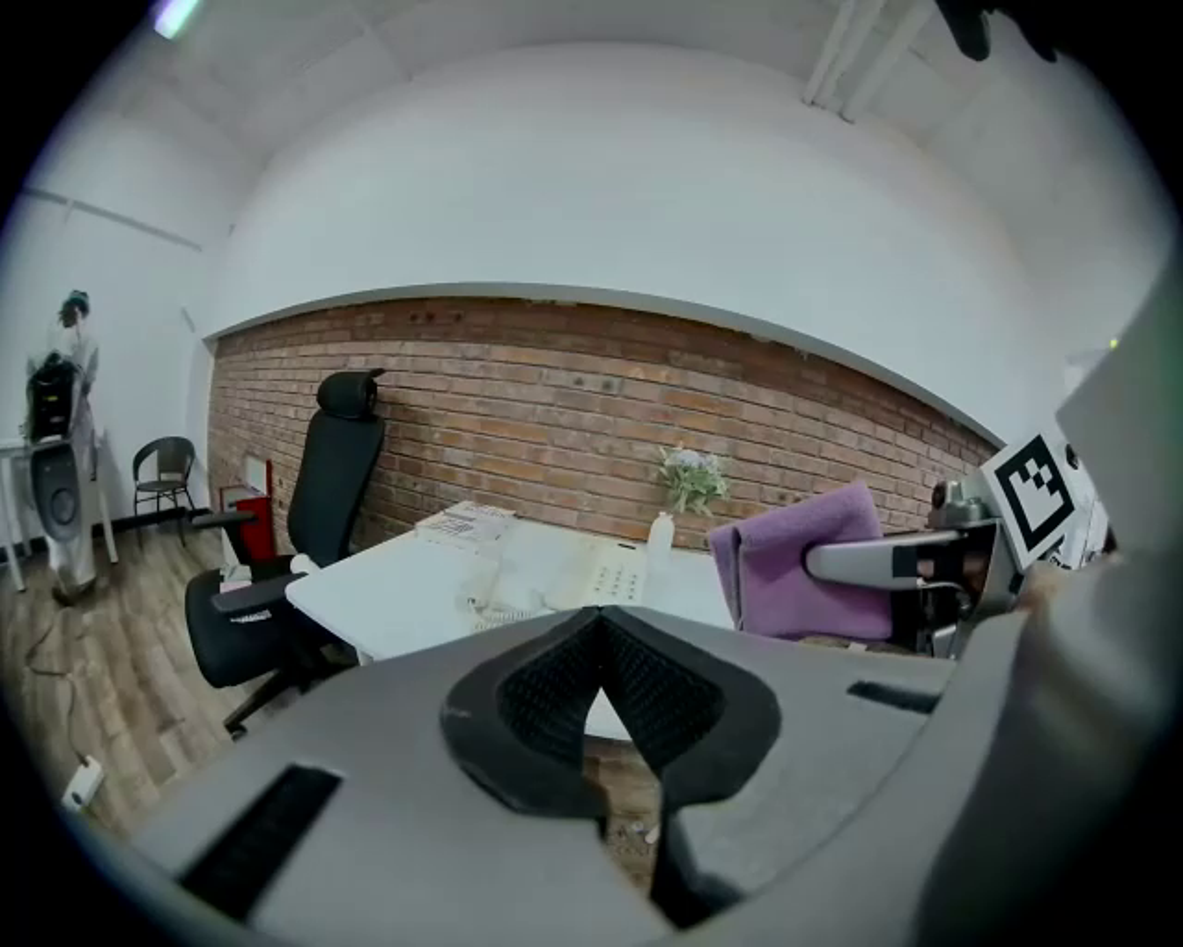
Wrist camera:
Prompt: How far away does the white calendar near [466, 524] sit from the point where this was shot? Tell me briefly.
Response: 25.3in, roughly.

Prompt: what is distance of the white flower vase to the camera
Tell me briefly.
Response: About 28.1in from the camera.

